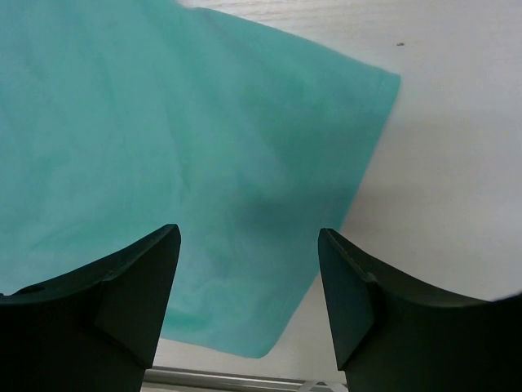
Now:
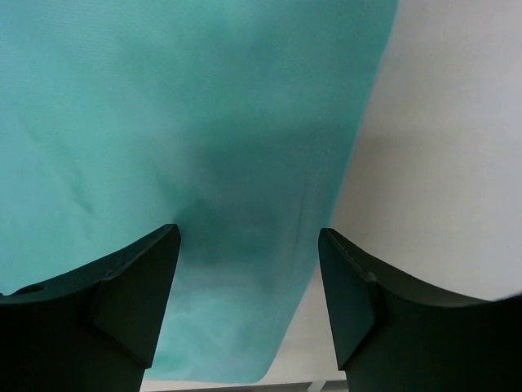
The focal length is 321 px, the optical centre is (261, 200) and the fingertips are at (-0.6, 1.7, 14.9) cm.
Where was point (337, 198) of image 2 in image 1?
[348, 208]
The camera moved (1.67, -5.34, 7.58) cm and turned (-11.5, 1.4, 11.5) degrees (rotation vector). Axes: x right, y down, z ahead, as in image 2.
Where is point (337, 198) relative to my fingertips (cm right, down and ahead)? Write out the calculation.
In image 1: (348, 208)
Lens distortion: small
With the camera's turn undone = (348, 208) rotated by (11.5, -1.4, -11.5) degrees = (335, 126)
Disparity in y = 126 - 198 = -72 px
Pixels from centre = 126 - 200 = -74 px
Depth = (focal length * move down - pixels from centre * move ahead) / disparity = (321 * (-5.34) - (-74) * 7.58) / (-72) = (-1714.14 - (-560.92)) / (-72) = -1153.22 / (-72) = 16.0 cm
Right of the camera = (x - centre x) * depth / focal length = (337 - 261) * 16.0 / 321 = 3.8 cm
Down from the camera = (y - centre y) * depth / focal length = (198 - 200) * 16.0 / 321 = -0.1 cm
Offset = (right, down, depth) - fingertips = (3.8, -0.1, 16.0) - (-0.6, 1.7, 14.9) = (4.4, -1.8, 1.1) cm
Would the fingertips close on that exact spot? no
